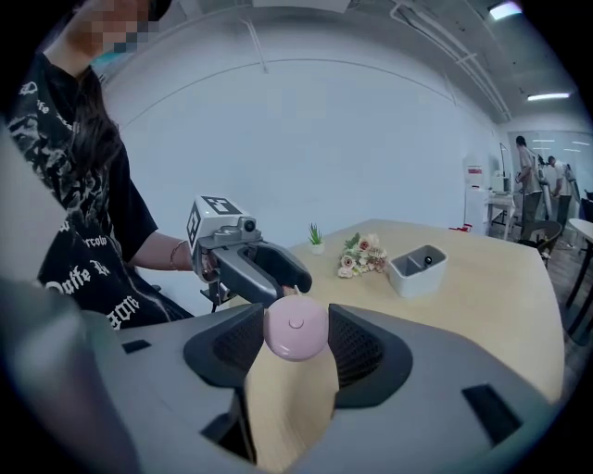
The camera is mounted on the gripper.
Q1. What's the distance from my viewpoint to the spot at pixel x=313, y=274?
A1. Around 466 millimetres

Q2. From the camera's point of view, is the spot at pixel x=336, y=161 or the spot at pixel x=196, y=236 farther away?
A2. The spot at pixel x=336, y=161

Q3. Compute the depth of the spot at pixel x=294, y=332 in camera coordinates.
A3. Around 87 millimetres

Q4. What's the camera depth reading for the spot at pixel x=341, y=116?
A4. Around 822 millimetres

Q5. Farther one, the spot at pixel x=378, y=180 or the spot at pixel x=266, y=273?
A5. The spot at pixel x=378, y=180

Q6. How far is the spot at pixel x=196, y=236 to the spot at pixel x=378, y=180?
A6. Around 1194 millimetres

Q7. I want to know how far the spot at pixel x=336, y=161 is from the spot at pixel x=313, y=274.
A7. Around 818 millimetres

